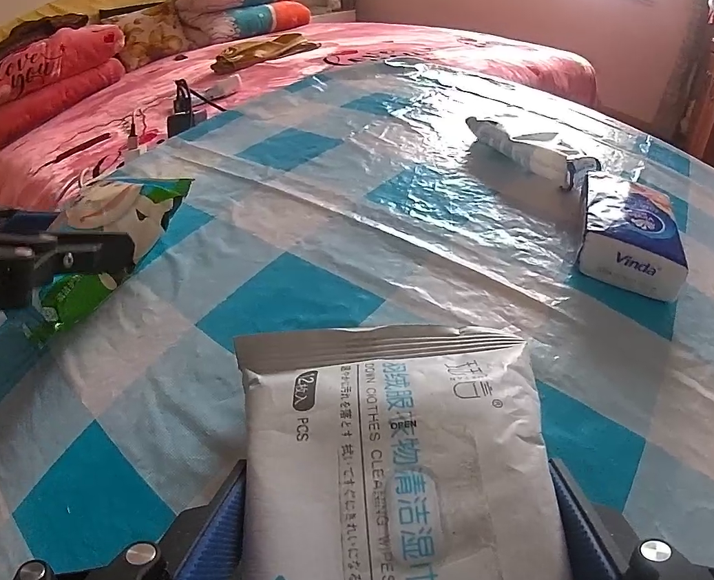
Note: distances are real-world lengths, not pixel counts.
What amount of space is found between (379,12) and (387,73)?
2830 millimetres

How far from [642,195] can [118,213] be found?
0.867 feet

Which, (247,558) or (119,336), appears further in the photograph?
(119,336)

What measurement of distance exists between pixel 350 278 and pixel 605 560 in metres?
0.142

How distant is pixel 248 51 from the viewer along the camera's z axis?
107.9 cm

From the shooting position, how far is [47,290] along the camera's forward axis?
150 mm

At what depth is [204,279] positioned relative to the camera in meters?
0.185

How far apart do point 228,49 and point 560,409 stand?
129.6 centimetres

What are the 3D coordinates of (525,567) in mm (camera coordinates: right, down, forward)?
(36, 60, 72)

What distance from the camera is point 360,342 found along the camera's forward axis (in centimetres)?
13.2

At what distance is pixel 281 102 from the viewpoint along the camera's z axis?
1.147ft

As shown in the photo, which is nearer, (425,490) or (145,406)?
(425,490)

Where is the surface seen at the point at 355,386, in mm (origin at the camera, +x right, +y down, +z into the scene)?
(-1, 26, 114)

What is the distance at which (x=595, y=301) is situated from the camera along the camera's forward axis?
16.5 centimetres

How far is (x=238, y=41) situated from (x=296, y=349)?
6.571 feet

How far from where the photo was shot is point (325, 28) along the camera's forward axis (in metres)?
1.727

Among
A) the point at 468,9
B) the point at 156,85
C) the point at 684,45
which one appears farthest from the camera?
the point at 468,9

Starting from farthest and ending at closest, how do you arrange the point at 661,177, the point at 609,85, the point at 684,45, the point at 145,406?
the point at 609,85
the point at 684,45
the point at 661,177
the point at 145,406

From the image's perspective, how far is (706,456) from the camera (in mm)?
107

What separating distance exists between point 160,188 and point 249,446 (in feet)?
0.481

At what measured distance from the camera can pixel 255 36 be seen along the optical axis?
70.95 inches

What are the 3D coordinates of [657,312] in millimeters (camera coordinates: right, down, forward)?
(137, 5, 160)

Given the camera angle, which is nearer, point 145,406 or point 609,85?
point 145,406
